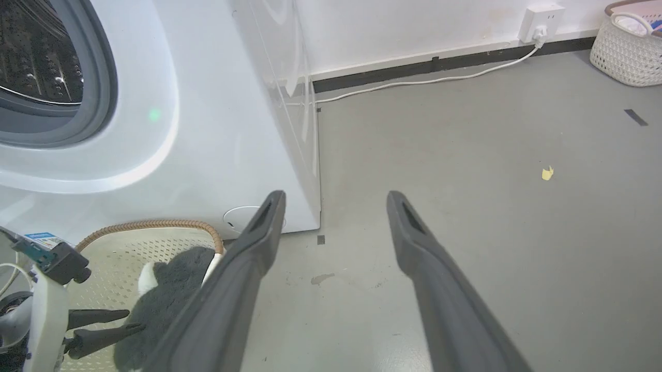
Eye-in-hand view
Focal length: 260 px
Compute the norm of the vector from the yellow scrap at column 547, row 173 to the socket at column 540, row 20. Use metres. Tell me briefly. I get 0.498 m.
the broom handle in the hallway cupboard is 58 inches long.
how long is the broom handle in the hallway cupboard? the broom handle is 58 inches long.
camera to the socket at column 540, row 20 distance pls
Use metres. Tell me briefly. The camera is 0.707 m from the socket at column 540, row 20.
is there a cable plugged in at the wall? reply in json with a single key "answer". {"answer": "yes"}
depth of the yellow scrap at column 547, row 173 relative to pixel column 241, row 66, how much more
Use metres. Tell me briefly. Roughly 0.297 m farther from the camera.
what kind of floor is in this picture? it's a smooth, plain grey floor with a few marks on it.
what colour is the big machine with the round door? the machine is white.
